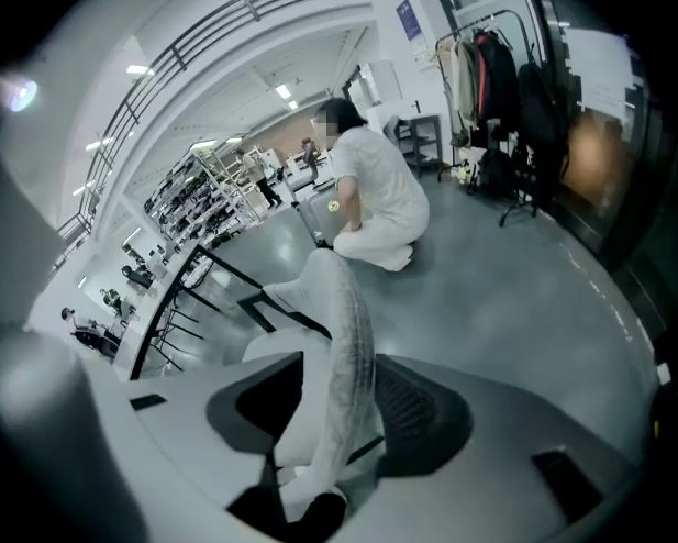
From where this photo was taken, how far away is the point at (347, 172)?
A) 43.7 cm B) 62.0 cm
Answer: B
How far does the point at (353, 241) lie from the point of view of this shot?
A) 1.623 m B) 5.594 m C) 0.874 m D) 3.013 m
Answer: C
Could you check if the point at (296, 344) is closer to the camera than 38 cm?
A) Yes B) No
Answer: B
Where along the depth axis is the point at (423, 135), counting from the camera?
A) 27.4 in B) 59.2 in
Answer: B
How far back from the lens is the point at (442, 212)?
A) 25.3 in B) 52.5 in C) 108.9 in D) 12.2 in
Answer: B
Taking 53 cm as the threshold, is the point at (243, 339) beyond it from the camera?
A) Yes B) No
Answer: A
